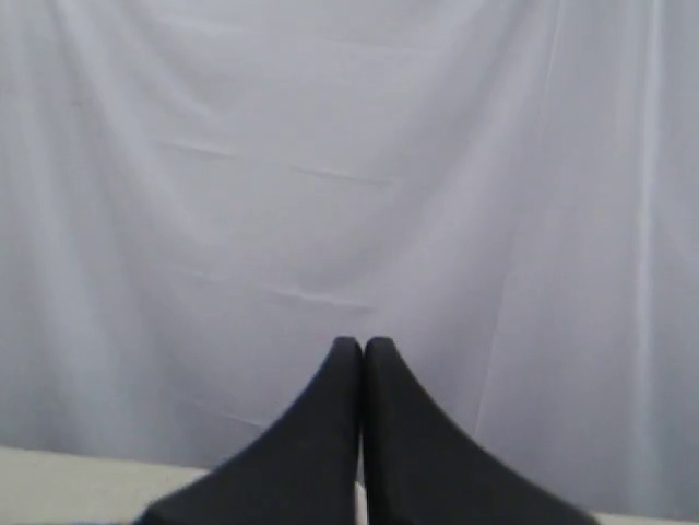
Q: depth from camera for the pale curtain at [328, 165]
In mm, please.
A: Around 953 millimeters.
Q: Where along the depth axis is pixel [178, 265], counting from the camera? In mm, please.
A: 1013 millimeters, roughly.
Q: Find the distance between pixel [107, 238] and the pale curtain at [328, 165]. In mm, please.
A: Close to 439 millimeters.
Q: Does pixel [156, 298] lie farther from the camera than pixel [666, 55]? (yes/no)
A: Yes.
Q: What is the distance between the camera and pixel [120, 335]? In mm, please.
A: Pixel [120, 335] sits about 1045 millimeters away.
